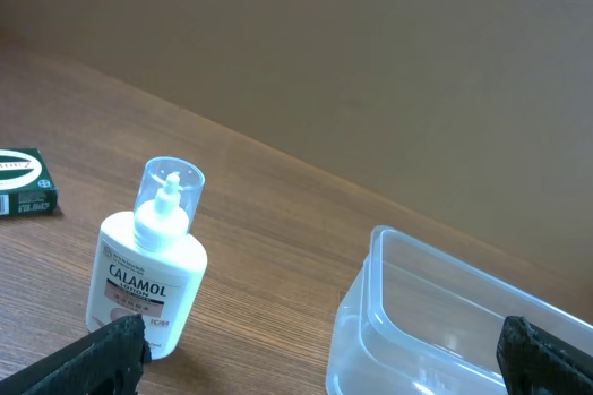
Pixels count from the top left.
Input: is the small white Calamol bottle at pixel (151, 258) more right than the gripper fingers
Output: no
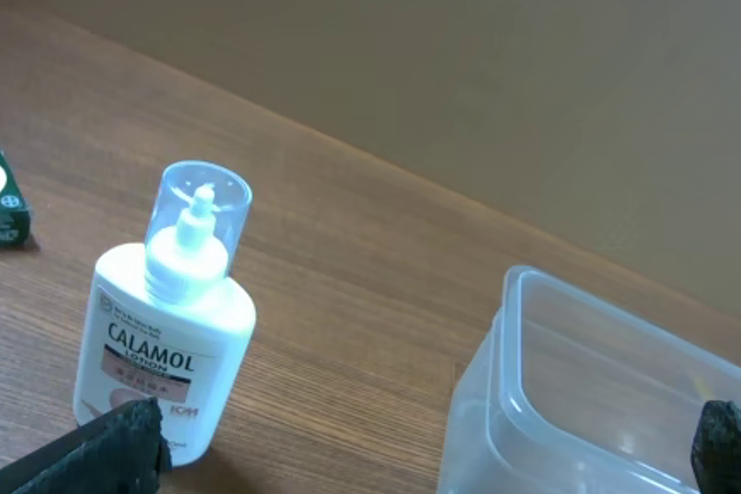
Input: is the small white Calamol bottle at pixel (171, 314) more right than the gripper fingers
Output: no
